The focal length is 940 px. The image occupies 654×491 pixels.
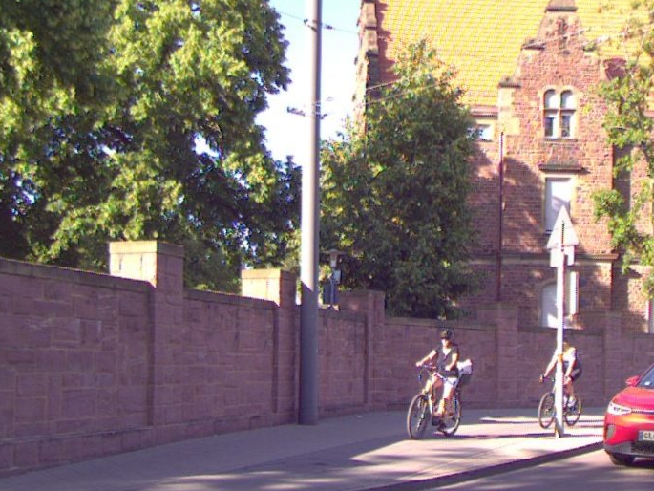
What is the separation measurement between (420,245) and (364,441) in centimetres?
1280

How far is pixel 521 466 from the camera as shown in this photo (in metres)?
12.5

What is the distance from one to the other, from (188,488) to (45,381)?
8.75ft

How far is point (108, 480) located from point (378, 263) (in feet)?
57.4

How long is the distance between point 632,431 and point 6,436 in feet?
28.4

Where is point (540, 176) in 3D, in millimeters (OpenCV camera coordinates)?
(9938, -3021, 44359)

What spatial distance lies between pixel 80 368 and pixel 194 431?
105 inches

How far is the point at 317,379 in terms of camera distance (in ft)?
61.1

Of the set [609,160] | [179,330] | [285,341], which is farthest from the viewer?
[609,160]

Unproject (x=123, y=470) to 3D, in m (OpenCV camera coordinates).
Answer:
(-2.22, 2.35, 10.06)

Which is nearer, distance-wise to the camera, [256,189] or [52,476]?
[52,476]

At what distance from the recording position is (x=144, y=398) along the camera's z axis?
41.7 ft

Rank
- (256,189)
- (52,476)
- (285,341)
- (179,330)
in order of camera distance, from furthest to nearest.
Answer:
(256,189) > (285,341) > (179,330) > (52,476)

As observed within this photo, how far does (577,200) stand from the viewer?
44106 mm

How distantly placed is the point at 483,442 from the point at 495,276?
99.1ft

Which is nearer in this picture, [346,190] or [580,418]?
[580,418]

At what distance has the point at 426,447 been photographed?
43.4 feet

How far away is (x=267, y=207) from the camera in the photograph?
116ft

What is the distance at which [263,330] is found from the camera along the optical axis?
53.6 ft

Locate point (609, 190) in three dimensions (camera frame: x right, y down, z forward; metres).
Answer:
(11.89, -2.16, 40.19)

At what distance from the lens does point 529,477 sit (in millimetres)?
11566

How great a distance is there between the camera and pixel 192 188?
33.9 meters

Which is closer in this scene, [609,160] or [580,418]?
[580,418]
